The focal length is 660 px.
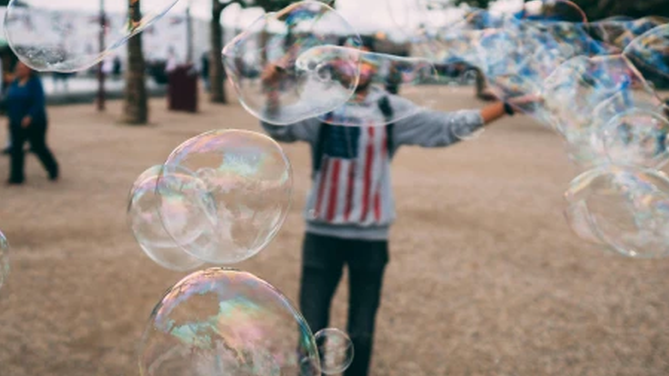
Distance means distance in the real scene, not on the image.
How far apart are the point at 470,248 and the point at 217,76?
61.3 feet

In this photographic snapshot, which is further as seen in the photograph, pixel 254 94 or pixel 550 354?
pixel 550 354

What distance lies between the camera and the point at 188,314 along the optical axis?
8.68 ft

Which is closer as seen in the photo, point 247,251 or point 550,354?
point 247,251

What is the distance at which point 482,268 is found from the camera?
254 inches

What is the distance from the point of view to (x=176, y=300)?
2688 millimetres

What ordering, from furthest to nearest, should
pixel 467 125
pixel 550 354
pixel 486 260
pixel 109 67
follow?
pixel 109 67 > pixel 486 260 > pixel 550 354 > pixel 467 125

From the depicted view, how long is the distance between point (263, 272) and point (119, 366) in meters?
1.94

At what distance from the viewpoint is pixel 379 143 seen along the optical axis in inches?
129

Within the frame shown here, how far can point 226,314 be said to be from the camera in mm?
2651

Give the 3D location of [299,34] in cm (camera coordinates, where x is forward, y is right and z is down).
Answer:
(326, -18, -77)

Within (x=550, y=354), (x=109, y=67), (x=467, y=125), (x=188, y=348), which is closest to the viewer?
(x=188, y=348)

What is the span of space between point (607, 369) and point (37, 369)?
141 inches

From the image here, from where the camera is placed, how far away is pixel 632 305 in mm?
5710

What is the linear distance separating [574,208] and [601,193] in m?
0.18

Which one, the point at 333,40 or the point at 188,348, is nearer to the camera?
the point at 188,348

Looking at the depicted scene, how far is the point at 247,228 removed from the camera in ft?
9.68

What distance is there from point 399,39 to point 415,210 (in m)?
4.58

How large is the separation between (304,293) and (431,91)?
1292 mm

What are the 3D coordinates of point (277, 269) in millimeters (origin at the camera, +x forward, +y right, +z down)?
(5986, -526, 725)

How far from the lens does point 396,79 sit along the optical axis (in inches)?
135

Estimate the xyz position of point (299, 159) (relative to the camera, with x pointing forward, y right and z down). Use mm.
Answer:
(12081, -657, -531)

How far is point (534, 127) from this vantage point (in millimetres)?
21267
